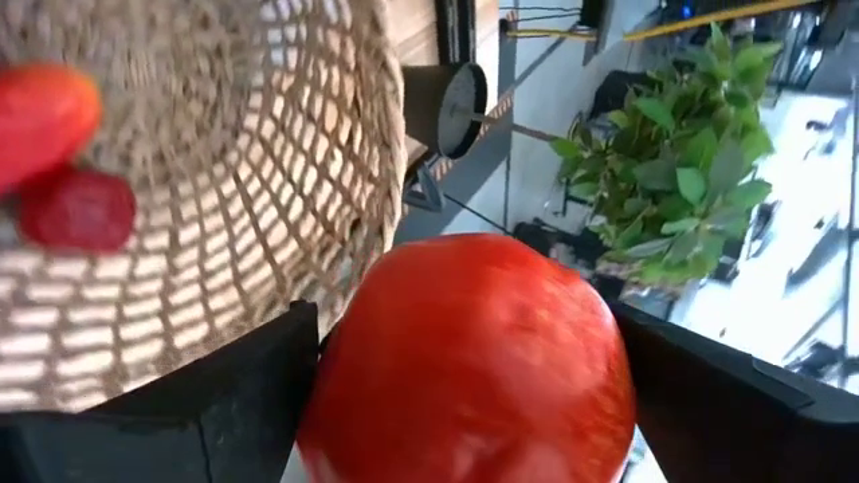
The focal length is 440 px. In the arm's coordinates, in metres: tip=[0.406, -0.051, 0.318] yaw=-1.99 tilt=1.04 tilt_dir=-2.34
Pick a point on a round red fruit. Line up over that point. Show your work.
Round red fruit: at (470, 362)
Where the gripper would land: (15, 117)
Gap right in the picture: about -0.026 m (as if seen from straight overhead; perspective puts the point's pixel right of the landing spot)
Gap up in the picture: about 0.019 m (as if seen from straight overhead; perspective puts the point's pixel below the landing spot)
Picture right, in the arm's axes = (cos(yaw), sin(yaw)) = (cos(-1.99), sin(-1.99)) = (-0.407, -0.913)
Picture up, in the arm's axes = (-sin(yaw), cos(yaw)) = (0.913, -0.407)
Move = gap right * picture right + gap up * picture up = -0.026 * (-0.407, -0.913) + 0.019 * (0.913, -0.407) = (0.028, 0.016) m
New position = tip + move = (0.406, -0.051) + (0.028, 0.016) = (0.434, -0.035) m
Distance to move = sqrt(0.028^2 + 0.016^2) = 0.032 m
Lined up already (within 0.02 m)? 0.032 >= 0.02, so no
